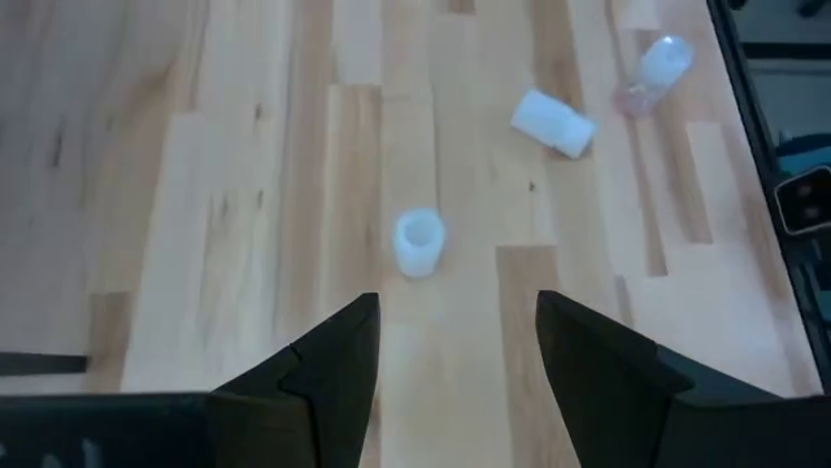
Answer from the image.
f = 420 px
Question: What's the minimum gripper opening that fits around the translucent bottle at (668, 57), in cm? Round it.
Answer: I'd say 3 cm.

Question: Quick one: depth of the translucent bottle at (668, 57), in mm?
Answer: The translucent bottle at (668, 57) sits about 314 mm away.

